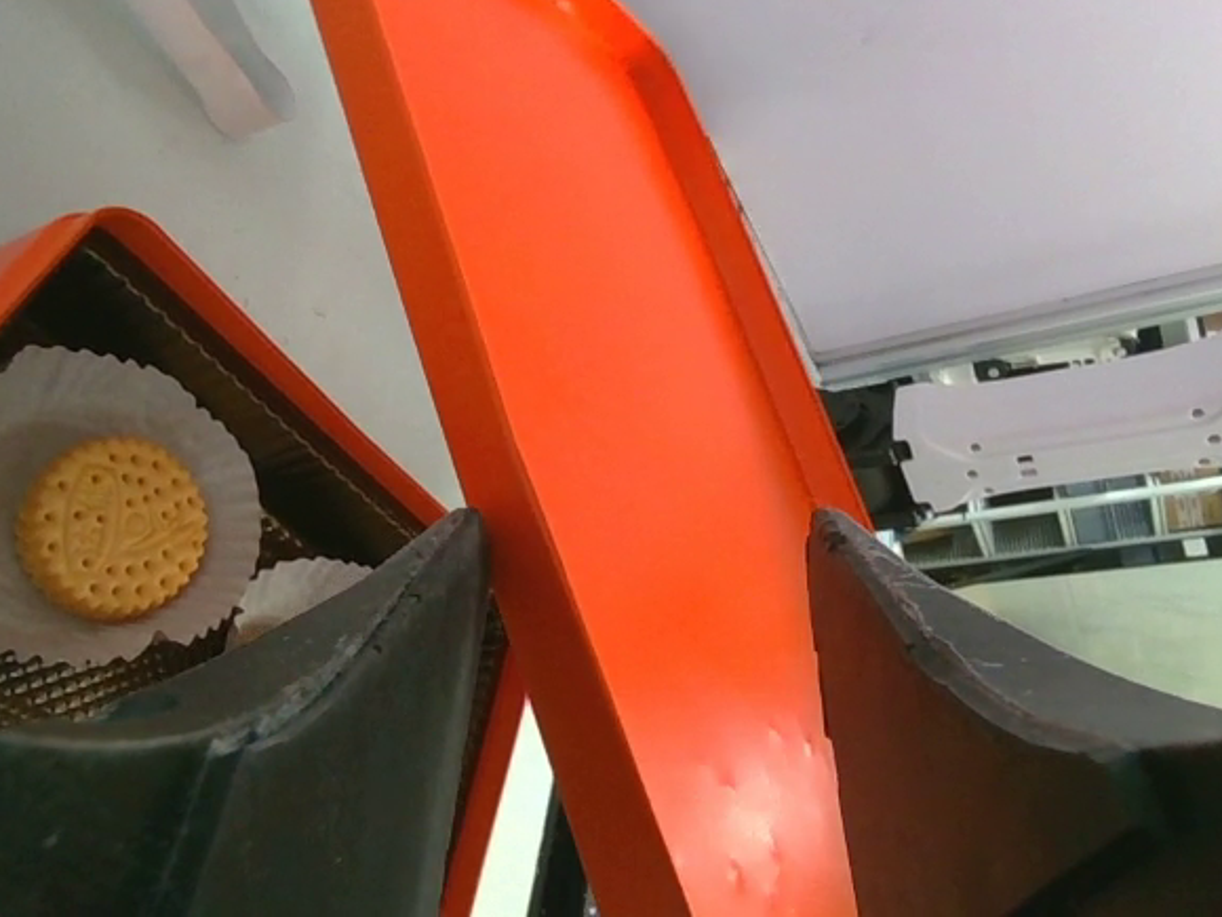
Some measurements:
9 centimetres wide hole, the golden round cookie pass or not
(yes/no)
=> Yes
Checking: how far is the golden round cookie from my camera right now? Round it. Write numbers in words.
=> Twenty-four centimetres
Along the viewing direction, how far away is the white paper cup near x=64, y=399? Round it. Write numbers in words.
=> Twenty-three centimetres
